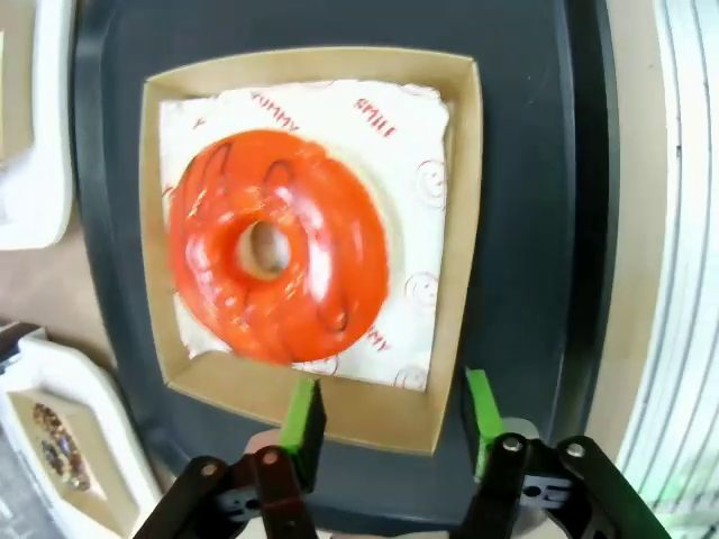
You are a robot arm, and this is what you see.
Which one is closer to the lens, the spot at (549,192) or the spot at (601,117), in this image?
spot at (601,117)

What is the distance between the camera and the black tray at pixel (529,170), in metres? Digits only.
0.144

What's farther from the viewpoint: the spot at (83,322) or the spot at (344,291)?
spot at (83,322)

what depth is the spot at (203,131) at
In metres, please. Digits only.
0.156

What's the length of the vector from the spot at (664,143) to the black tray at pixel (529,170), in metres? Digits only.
0.061

